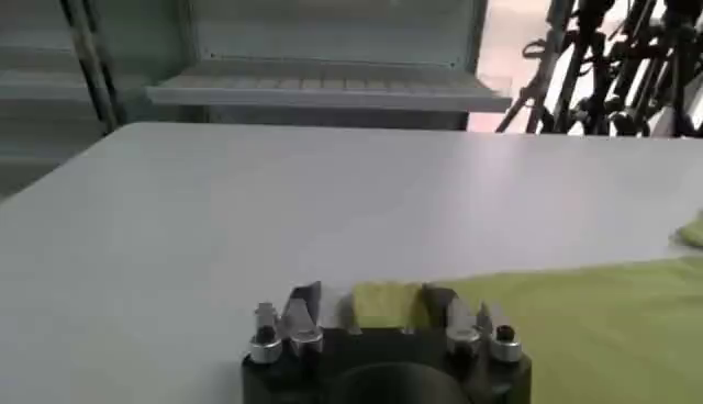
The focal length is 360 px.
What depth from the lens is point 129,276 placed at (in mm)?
234

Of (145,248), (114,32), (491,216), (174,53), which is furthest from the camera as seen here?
(174,53)

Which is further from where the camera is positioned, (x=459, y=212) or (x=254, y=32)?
(x=254, y=32)

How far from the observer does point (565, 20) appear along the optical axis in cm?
74.0

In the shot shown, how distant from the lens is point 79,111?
1.157 meters

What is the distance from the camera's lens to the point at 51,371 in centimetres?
17.5

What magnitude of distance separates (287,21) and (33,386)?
115.1 cm

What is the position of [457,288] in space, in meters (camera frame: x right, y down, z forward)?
(0.069, 0.053, 0.237)

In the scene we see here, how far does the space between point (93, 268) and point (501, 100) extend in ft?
3.024

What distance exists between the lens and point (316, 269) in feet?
0.812

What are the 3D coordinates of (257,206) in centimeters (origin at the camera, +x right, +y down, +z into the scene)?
(-8.2, 0.0, 31.2)

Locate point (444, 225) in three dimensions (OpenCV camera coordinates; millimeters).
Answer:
(76, 16, 299)

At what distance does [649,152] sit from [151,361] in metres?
0.584

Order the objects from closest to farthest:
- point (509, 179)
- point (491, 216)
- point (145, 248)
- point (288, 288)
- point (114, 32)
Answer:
1. point (288, 288)
2. point (145, 248)
3. point (491, 216)
4. point (509, 179)
5. point (114, 32)

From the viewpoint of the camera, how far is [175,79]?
3.147 ft

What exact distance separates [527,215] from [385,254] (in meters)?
0.144

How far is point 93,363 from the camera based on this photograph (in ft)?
0.589

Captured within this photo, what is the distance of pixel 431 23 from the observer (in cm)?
114.0

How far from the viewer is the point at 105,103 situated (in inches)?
30.27

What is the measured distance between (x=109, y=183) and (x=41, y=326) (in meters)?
0.174

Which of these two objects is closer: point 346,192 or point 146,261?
point 146,261

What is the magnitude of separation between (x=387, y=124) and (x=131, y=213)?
1.045 metres

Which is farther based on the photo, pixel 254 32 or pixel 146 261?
pixel 254 32
